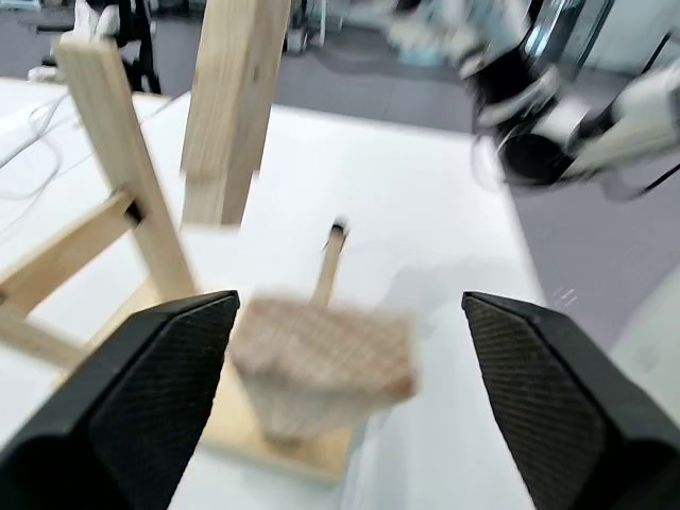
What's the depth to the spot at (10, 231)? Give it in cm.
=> 39.9 cm or so.
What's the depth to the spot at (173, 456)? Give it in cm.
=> 6.7 cm or so.
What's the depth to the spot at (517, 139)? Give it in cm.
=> 31.9 cm or so.
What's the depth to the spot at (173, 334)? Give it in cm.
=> 6.7 cm or so.
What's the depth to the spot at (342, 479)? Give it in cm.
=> 24.9 cm or so.
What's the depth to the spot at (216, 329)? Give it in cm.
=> 8.7 cm or so.
